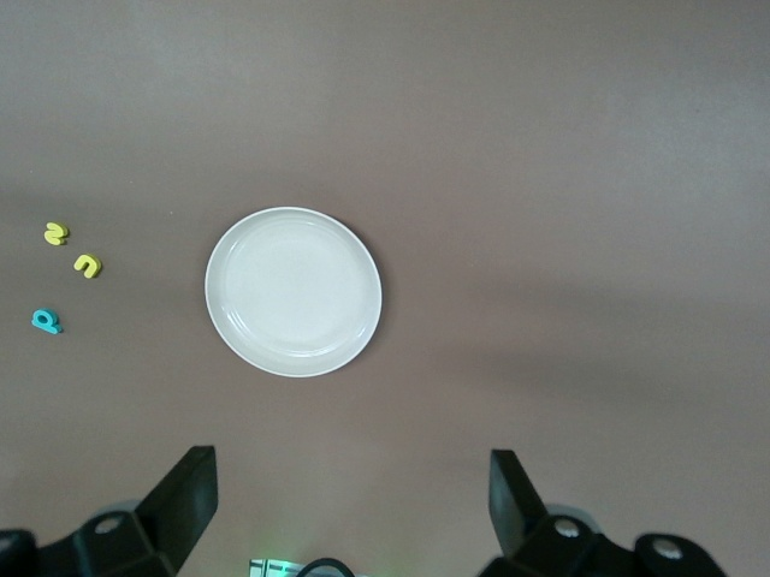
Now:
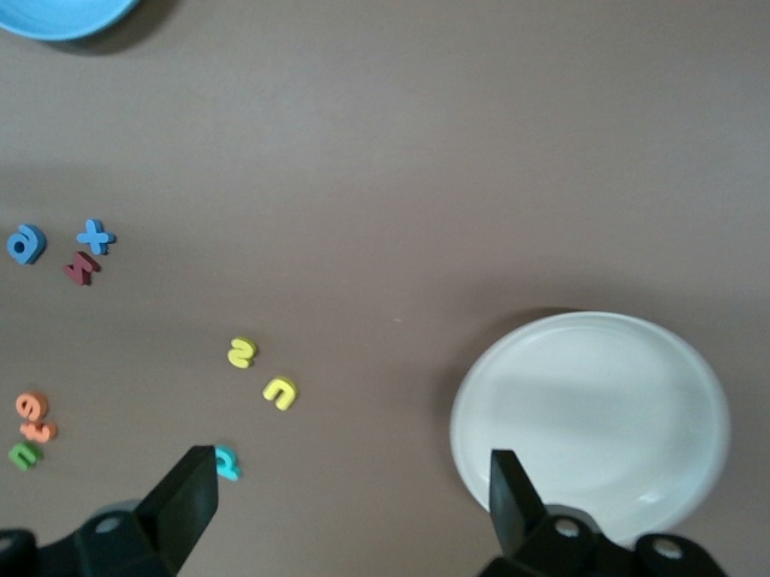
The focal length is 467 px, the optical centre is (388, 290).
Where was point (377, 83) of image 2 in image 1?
[145, 32]
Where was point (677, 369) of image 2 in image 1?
[354, 251]
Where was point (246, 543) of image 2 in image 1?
[68, 385]
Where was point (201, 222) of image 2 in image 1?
[16, 129]
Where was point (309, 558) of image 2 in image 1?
[117, 395]
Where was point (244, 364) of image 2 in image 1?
[57, 242]
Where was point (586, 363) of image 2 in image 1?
[298, 247]
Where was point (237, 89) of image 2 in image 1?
[37, 24]
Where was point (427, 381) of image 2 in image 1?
[194, 258]
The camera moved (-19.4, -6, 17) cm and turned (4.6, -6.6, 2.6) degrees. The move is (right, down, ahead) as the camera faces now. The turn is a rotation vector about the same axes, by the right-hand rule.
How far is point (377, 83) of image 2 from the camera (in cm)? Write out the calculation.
Match in image 1: (145, 32)
Lens distortion: small
Without the rotation = (145, 32) rotated by (-4.6, 6.6, -2.6) degrees = (208, 99)
Parallax in x = 208 - 377 = -169 px
Pixels from centre = 208 - 388 = -180 px
Depth = (focal length · move right - pixels from centre · move ahead) / parallax = (467 · (-19.4) - (-180) · 17) / (-169) = (-9059.8 - (-3060)) / (-169) = -5999.8 / (-169) = 35.5 cm
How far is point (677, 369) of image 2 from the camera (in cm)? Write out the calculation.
Match in image 1: (354, 251)
Lens distortion: small
Without the rotation = (354, 251) rotated by (-4.6, 6.6, -2.6) degrees = (407, 289)
Parallax in x = 407 - 677 = -270 px
Pixels from centre = 407 - 388 = 19 px
Depth = (focal length · move right - pixels from centre · move ahead) / parallax = (467 · (-19.4) - 19 · 17) / (-270) = (-9059.8 - 323) / (-270) = -9382.8 / (-270) = 34.8 cm
